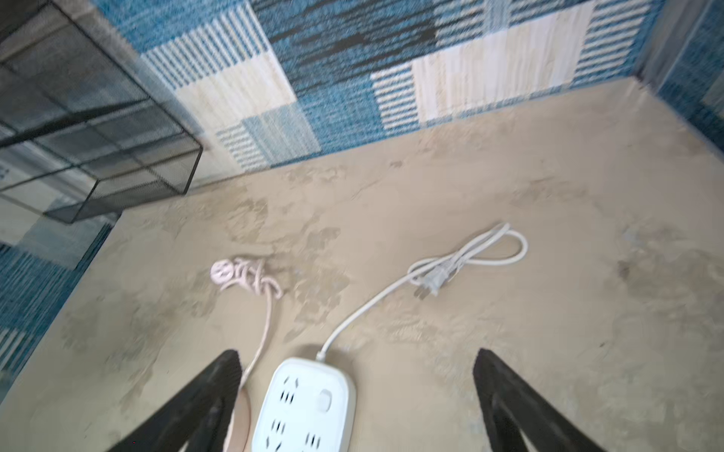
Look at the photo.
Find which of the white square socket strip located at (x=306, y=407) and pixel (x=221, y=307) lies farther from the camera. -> pixel (x=221, y=307)
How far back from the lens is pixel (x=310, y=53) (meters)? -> around 0.413 m
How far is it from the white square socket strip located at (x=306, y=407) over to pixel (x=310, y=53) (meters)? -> around 0.463 m
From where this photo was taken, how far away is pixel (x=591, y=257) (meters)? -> around 0.282 m
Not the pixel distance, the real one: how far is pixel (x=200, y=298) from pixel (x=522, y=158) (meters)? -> around 0.553 m
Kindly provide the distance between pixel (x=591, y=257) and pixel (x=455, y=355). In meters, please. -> around 0.182 m
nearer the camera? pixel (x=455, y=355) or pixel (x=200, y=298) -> pixel (x=455, y=355)
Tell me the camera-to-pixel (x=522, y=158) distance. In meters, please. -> around 0.378 m
